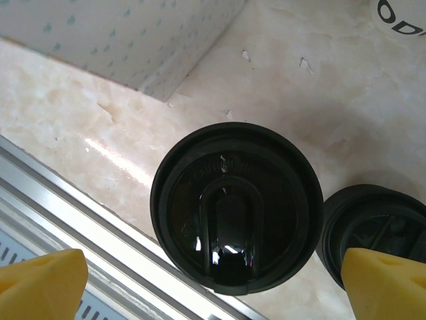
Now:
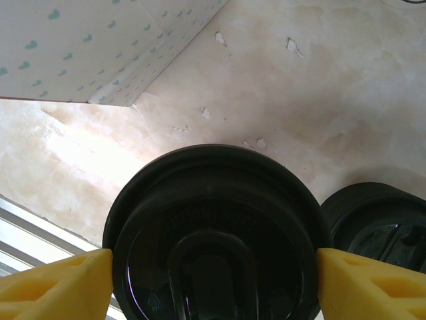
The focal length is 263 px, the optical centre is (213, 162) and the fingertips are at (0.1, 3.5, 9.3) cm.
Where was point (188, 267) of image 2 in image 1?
[213, 203]
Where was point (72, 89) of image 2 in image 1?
[129, 74]
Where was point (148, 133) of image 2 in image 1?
[180, 128]
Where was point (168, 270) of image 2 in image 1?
[199, 206]
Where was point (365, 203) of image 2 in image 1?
[362, 196]
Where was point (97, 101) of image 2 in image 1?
[143, 89]
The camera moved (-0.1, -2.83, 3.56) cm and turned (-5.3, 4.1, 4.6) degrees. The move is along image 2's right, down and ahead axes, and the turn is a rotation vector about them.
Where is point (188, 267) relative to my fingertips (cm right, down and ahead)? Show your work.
Match in image 1: (213, 203)
Lens distortion: small
Without the rotation = (213, 203) rotated by (5.3, -4.1, -4.6) degrees = (197, 179)
Shift in y = 179 − 267 = -88 px
Pixels from centre = 179 − 162 = 17 px
Depth = (focal length × move down − pixels from centre × move ahead) ÷ shift = (263 × (-2.83) − 17 × 3.56) ÷ (-88) = (-744.29 − 60.52) ÷ (-88) = -804.81 ÷ (-88) = 9.1 cm
Right of the camera = (x − centre x) × depth ÷ focal length = (188 − 213) × 9.1 ÷ 263 = -0.9 cm
Down from the camera = (y − centre y) × depth ÷ focal length = (267 − 162) × 9.1 ÷ 263 = 3.6 cm
From the fingertips = (right, down, depth) − fingertips = (-0.9, 3.6, 9.1) − (0.1, 3.5, 9.3) = (-1.0, 0.1, -0.2) cm
Between the fingers? yes
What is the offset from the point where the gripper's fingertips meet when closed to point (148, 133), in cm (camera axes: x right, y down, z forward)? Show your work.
Match in image 1: (180, 128)
Lens distortion: small
Without the rotation = (180, 128) rotated by (5.3, -4.1, -4.6) degrees = (156, 106)
Shift in y = 106 − 133 = -27 px
Pixels from centre = 106 − 162 = -56 px
Depth = (focal length × move down − pixels from centre × move ahead) ÷ shift = (263 × (-2.83) − (-56) × 3.56) ÷ (-27) = (-744.29 − (-199.36)) ÷ (-27) = -544.93 ÷ (-27) = 20.2 cm
Right of the camera = (x − centre x) × depth ÷ focal length = (148 − 213) × 20.2 ÷ 263 = -5.0 cm
Down from the camera = (y − centre y) × depth ÷ focal length = (133 − 162) × 20.2 ÷ 263 = -2.2 cm
From the fingertips = (right, down, depth) − fingertips = (-5.0, -2.2, 20.2) − (0.1, 3.5, 9.3) = (-5.1, -5.7, 10.9) cm
Between the fingers? no
